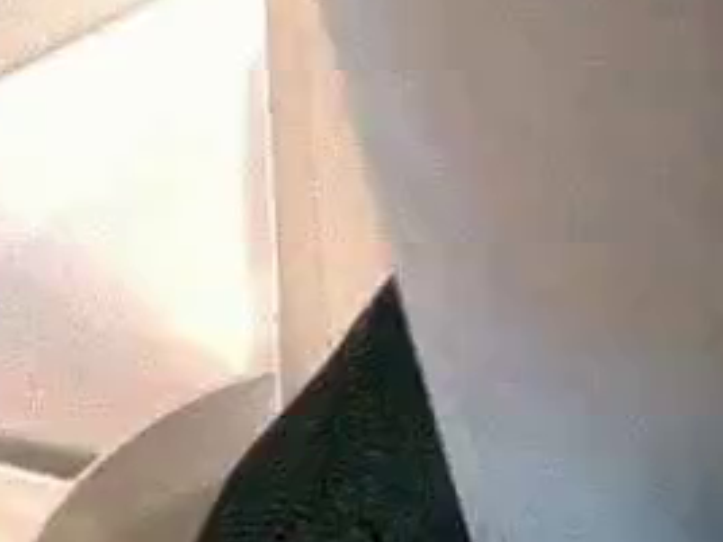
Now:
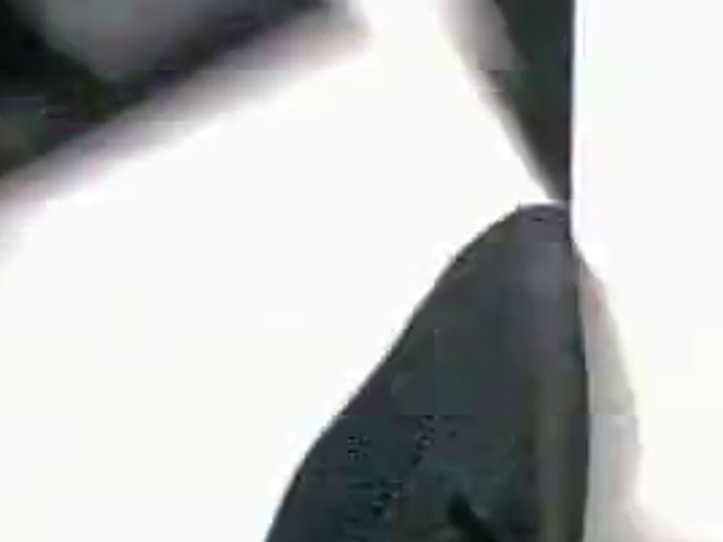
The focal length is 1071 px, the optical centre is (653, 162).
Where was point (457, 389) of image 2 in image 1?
on the gripper
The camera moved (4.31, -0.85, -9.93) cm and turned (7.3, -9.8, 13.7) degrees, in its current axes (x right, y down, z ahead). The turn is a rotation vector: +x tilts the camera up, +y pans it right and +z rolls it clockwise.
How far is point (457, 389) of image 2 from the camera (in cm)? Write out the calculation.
Match in image 1: it moves with the camera, so can't triangulate
Estimated depth ≈ 7.8 cm
